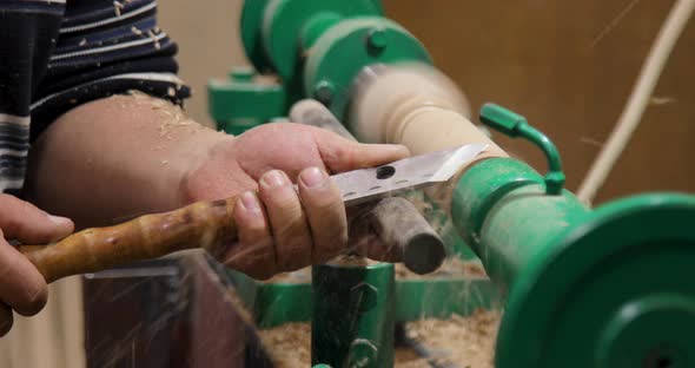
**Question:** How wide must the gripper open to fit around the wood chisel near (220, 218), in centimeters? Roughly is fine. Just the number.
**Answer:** 3

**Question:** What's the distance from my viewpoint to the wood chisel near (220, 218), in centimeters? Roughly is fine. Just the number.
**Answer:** 107

